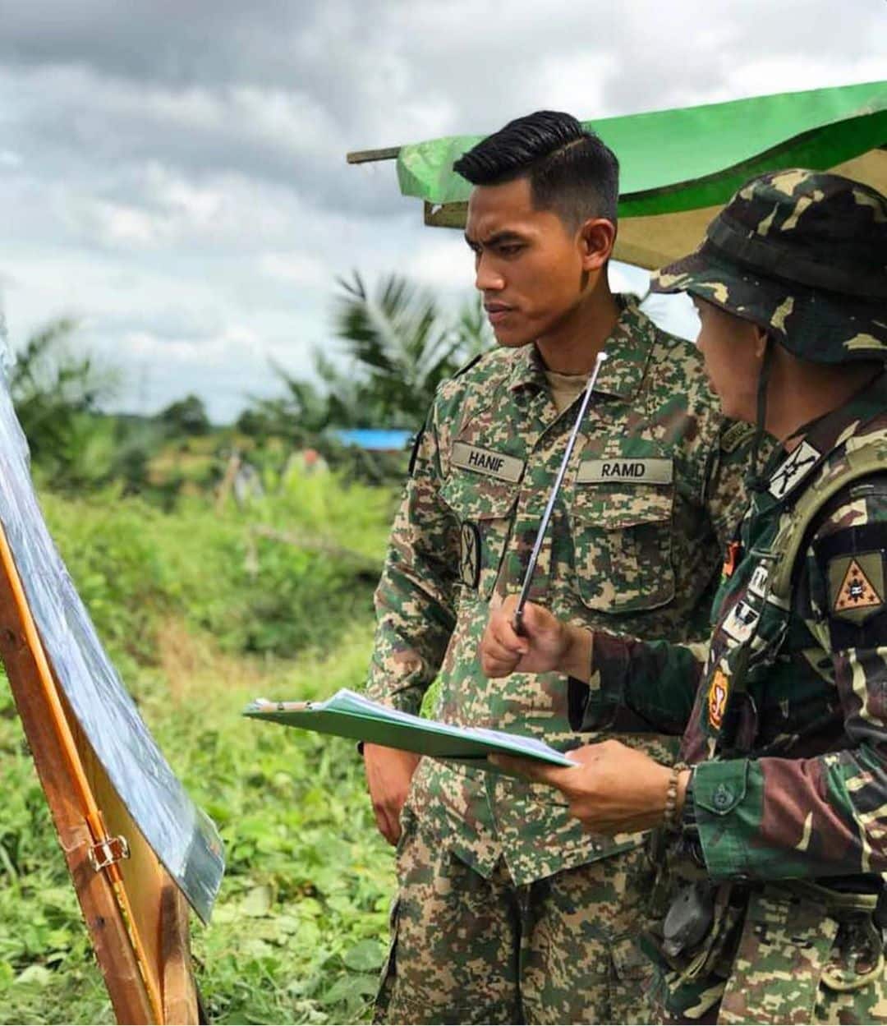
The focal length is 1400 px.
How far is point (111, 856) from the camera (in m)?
1.498
